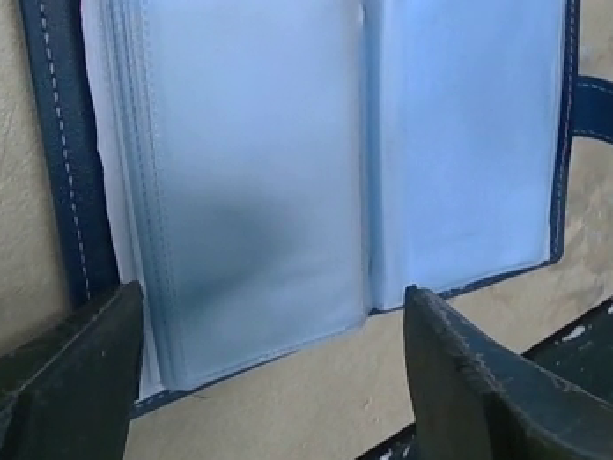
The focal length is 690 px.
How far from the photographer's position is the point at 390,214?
19.1cm

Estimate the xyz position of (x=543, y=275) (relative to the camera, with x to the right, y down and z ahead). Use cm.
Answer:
(8.9, 1.7, 25.9)

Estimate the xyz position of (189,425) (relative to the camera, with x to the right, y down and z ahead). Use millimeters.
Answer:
(-31, 51, 183)

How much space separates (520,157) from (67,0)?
0.134m

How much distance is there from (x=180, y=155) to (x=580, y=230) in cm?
17.8

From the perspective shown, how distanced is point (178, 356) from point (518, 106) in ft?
0.387

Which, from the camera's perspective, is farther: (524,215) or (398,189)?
(524,215)

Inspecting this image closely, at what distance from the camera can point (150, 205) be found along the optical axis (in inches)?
5.88

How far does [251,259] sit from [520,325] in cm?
13.5

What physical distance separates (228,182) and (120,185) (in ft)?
0.079

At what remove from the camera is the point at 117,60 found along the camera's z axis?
0.450 feet

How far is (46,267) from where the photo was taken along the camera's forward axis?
0.150 meters

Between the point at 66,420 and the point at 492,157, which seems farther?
the point at 492,157

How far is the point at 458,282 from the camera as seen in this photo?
0.209m

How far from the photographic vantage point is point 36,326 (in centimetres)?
15.2

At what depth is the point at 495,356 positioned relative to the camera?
103mm

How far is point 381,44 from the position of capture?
0.174 metres

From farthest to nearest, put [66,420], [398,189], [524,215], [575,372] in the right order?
[575,372] → [524,215] → [398,189] → [66,420]

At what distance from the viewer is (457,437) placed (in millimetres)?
101

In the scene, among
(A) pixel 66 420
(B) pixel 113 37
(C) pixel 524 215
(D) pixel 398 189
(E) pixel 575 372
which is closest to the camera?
(A) pixel 66 420

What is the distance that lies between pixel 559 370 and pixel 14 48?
0.765 feet

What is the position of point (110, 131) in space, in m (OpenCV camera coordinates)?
(-0.041, -0.021, 0.142)

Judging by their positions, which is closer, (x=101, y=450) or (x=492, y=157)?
(x=101, y=450)
